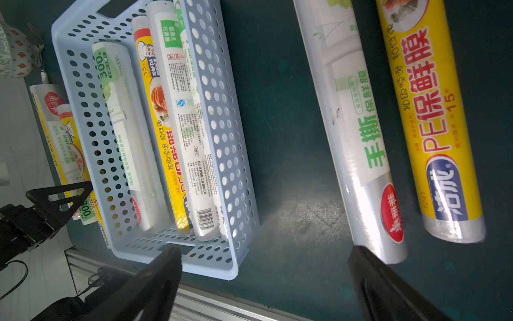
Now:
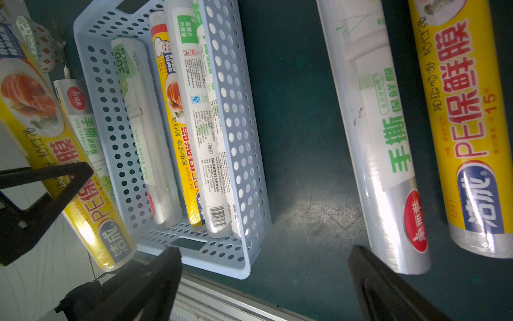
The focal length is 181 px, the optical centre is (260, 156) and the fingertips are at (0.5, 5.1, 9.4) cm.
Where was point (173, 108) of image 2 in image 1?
[157, 112]
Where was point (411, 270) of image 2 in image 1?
[390, 259]
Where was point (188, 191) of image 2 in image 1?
[174, 195]
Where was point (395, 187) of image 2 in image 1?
[372, 182]
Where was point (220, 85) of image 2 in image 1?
[204, 88]
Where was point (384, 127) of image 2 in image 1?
[359, 125]
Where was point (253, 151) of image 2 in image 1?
[239, 152]
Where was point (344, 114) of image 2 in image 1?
[324, 115]
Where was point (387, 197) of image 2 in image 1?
[365, 192]
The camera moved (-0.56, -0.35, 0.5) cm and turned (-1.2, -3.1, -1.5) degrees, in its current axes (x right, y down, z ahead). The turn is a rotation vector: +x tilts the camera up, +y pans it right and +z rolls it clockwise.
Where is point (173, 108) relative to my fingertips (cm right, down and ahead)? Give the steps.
Match in image 1: (157, 112)
Lens distortion: small
Without the rotation = (157, 112) rotated by (1.2, 3.1, 1.5) degrees = (170, 107)
Parallax in x = 170 − 173 = -3 px, too small to triangulate
Depth by eye ≈ 26.6 cm
Right of the camera ≈ -13.0 cm
Down from the camera ≈ -6.7 cm
Offset = (right, down, depth) − fingertips = (-13.0, -6.7, 26.6) − (0.5, 5.1, 9.4) = (-13.5, -11.8, 17.2) cm
Between the fingers? no
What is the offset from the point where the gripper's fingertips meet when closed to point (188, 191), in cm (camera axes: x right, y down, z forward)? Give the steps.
Match in image 1: (174, 195)
Lens distortion: small
Without the rotation = (174, 195) rotated by (1.2, 3.1, 1.5) degrees = (185, 188)
Parallax in x = 185 − 188 = -3 px, too small to triangulate
Depth by eye ≈ 28.8 cm
Right of the camera ≈ -11.6 cm
Down from the camera ≈ 5.2 cm
Offset = (right, down, depth) − fingertips = (-11.6, 5.2, 28.8) − (0.5, 5.1, 9.4) = (-12.1, 0.1, 19.4) cm
Between the fingers? no
